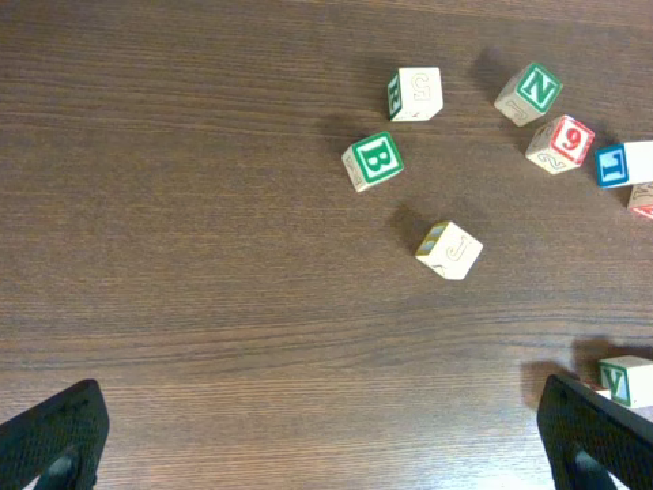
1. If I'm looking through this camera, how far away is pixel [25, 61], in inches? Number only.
12.1
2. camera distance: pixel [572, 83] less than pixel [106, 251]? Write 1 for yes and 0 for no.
0
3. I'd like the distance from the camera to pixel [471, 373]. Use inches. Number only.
13.4
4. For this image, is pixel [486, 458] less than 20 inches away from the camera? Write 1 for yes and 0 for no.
1
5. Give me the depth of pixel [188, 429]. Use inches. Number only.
12.1
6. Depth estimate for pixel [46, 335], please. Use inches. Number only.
11.7
